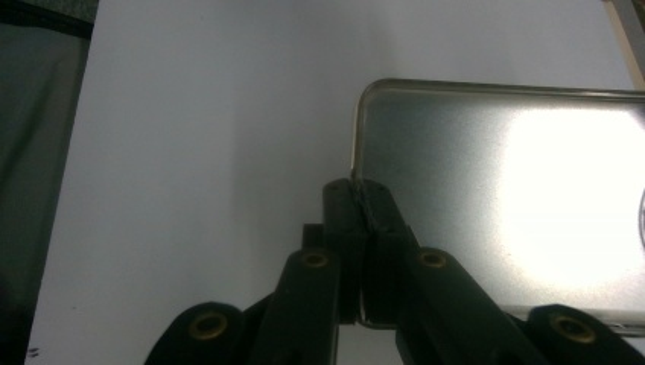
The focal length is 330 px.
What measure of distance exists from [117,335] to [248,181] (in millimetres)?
80

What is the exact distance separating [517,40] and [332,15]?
0.638 feet

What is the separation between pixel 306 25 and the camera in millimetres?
205

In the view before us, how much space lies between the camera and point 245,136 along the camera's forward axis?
0.167m

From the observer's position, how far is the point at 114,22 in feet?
0.516

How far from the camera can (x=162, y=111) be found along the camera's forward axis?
15.4 cm

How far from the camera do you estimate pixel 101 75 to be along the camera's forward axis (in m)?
0.147

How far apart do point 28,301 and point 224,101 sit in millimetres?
113

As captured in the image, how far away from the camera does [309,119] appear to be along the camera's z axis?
18.5 cm

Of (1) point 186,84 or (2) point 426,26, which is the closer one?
(1) point 186,84

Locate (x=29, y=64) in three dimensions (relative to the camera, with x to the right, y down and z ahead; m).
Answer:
(-0.127, -0.051, 0.143)

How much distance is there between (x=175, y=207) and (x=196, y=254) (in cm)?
2.3

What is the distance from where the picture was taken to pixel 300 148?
0.178 m

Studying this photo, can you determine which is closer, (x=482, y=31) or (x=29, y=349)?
(x=29, y=349)

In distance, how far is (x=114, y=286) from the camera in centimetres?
12.7

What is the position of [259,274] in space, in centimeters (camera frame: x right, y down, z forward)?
(-2.8, 4.1, 15.0)

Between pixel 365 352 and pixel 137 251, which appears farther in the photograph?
pixel 365 352
